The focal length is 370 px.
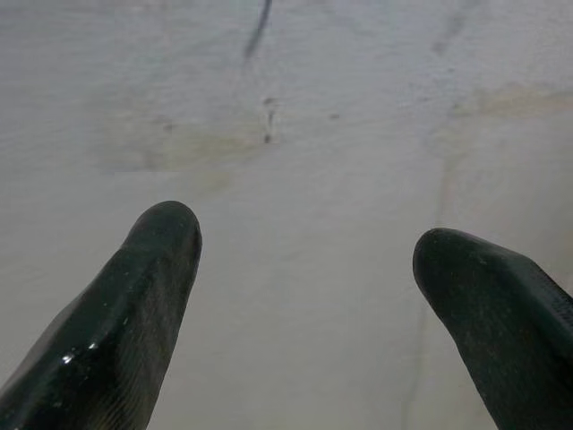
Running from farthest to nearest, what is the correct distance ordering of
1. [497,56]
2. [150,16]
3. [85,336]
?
[497,56], [150,16], [85,336]

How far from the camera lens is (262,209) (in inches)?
11.45

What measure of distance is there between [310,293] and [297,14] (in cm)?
23.7

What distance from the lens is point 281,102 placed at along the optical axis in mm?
255

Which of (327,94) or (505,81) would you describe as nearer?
(327,94)

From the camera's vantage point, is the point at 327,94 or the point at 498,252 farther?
the point at 327,94

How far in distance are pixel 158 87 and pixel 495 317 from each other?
0.216 metres

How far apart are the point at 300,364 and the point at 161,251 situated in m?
0.361

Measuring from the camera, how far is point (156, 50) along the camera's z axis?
0.212 metres

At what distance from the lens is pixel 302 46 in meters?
0.240

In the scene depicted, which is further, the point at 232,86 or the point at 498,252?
the point at 232,86

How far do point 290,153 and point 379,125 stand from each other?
0.077m

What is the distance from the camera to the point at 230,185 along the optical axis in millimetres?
272

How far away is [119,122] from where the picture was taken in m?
0.224

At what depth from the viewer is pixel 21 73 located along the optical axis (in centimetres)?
19.5

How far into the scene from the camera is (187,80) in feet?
0.743

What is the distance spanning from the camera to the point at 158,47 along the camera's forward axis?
212 millimetres

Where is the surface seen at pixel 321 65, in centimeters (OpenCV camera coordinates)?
(2.4, -10.3, 25.1)

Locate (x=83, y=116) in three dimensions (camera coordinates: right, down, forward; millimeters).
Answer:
(-120, -59, 216)

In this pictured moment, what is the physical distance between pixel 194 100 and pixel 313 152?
3.79 inches

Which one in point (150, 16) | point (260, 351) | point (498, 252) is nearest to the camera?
point (498, 252)

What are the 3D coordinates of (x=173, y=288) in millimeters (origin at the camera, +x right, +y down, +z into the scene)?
(-25, 16, 79)

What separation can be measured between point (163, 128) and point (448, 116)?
23.3 cm
